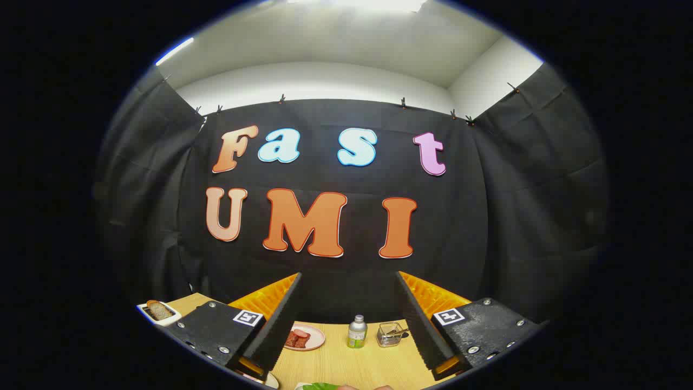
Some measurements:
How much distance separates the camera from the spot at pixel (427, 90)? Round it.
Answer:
Measured from the camera, the spot at pixel (427, 90) is 145 cm away.
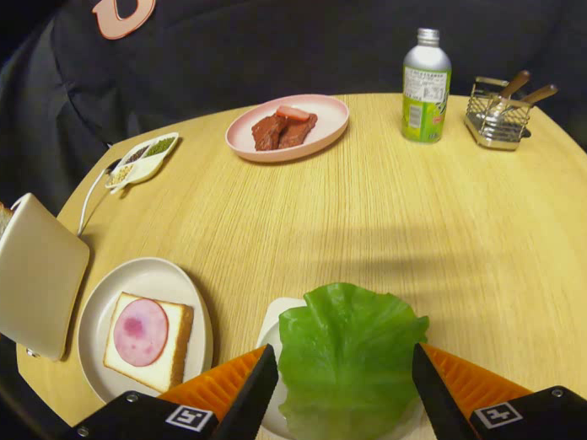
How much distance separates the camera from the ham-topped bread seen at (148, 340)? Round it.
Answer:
Measured from the camera, the ham-topped bread seen at (148, 340) is 22 cm away.
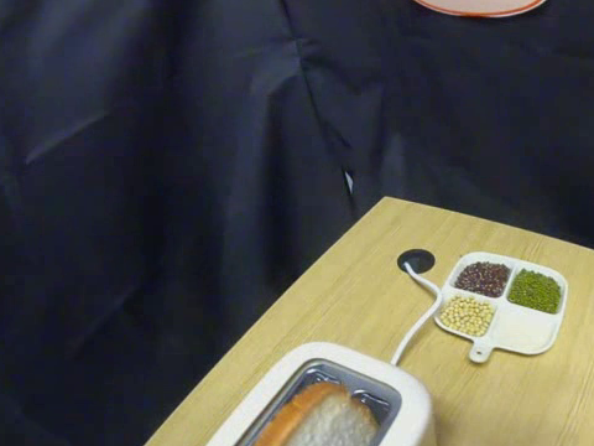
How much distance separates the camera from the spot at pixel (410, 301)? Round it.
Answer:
Measured from the camera, the spot at pixel (410, 301) is 51 cm away.
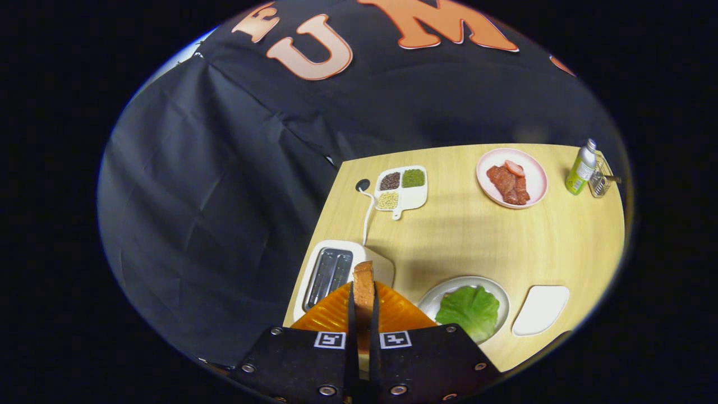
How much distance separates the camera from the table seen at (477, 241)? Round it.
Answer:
Measured from the camera, the table seen at (477, 241) is 35 cm away.
